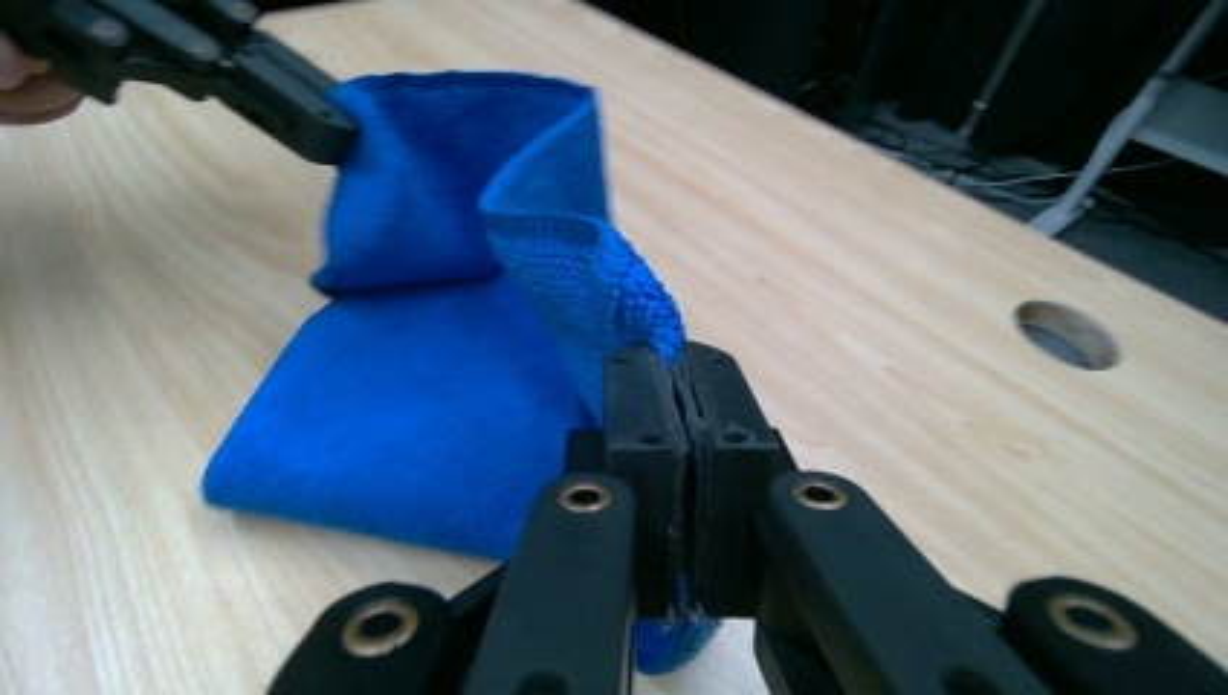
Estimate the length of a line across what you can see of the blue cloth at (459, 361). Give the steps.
Real size ≈ 15.6 cm
Opposite edges: (399, 541), (554, 83)
Size in pixels = sqrt((554 - 399)^2 + (541 - 83)^2) = 484 px
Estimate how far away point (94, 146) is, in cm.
33.4
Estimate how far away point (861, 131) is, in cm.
194.8
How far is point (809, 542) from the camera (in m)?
0.061
